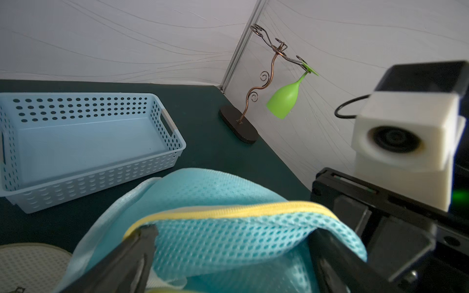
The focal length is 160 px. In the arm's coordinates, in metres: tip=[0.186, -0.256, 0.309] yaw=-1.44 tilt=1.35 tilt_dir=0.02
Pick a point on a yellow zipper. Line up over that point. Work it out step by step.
Yellow zipper: pixel (274, 209)
Where the gripper would land: (231, 234)
Offset right in the image ≈ 0.008 m
Offset up in the image ≈ 0.002 m
Image right, in the arm's axes = (cos(yaw), sin(yaw)) = (cos(-1.44), sin(-1.44)) = (0.130, -0.991)
Image up, in the arm's axes = (-sin(yaw), cos(yaw)) = (0.991, 0.130)
Move = offset right * image right + offset up * image up = 0.008 * (0.130, -0.991) + 0.002 * (0.991, 0.130) = (0.003, -0.008) m
New position = tip + move = (0.186, -0.256) + (0.003, -0.008) = (0.189, -0.264) m
Length of the move = sqrt(0.003^2 + (-0.008)^2) = 0.009 m
Lined up before moving (within 0.02 m)? 0.009 < 0.02, so yes
